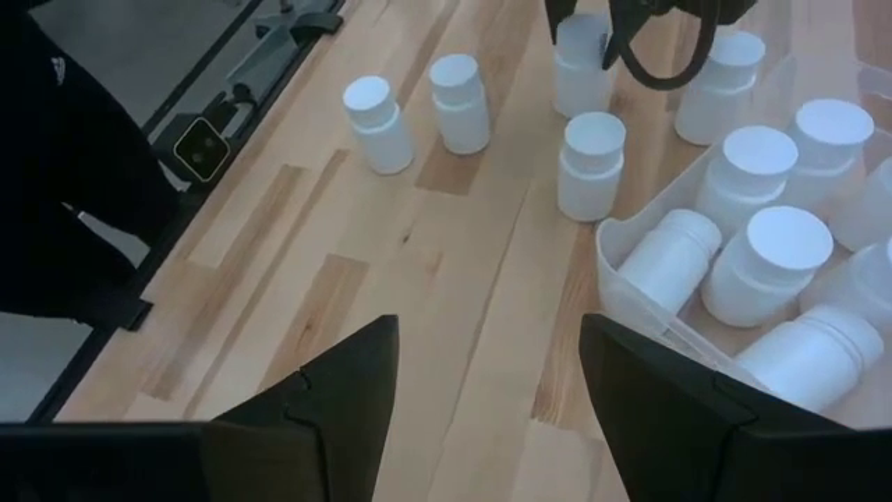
Prompt: Is the white cap seen at (370, 103) left or right of the robot hand? Tell me briefly.
Response: Left, no doubt.

Prompt: Measured only along the gripper's pointing direction, how far away from the fingertips is the white cap seen at (370, 103), in cm? Tell me briefly.
Response: 24.4 centimetres along the approach axis.

Prompt: What vertical jog, in the gripper's own frame, puts the fingertips in line with the white cap seen at (370, 103), in cm? Answer in a sentence.
Response: Offset is 4.3 centimetres up.

